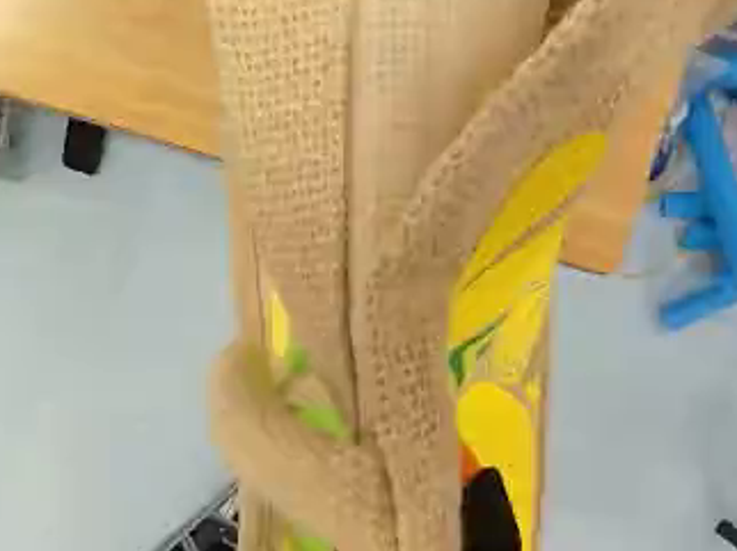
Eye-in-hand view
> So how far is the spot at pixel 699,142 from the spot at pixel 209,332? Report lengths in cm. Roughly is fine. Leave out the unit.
109
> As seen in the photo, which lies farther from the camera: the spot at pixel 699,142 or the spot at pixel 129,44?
spot at pixel 699,142
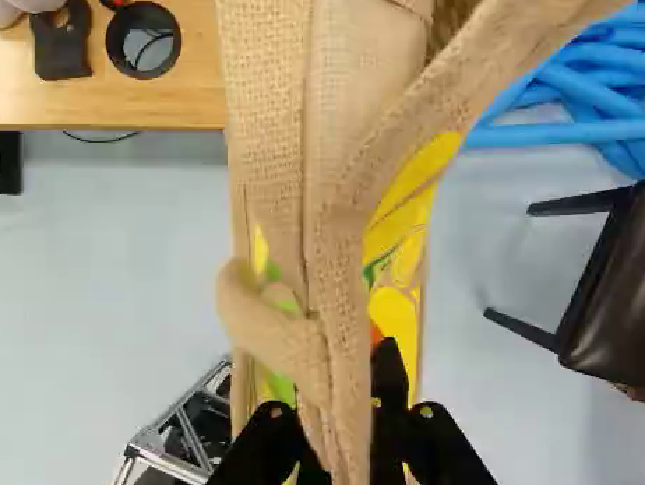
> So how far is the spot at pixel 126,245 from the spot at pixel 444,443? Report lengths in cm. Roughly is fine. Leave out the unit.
126
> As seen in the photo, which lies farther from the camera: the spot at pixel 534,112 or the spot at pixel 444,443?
spot at pixel 534,112
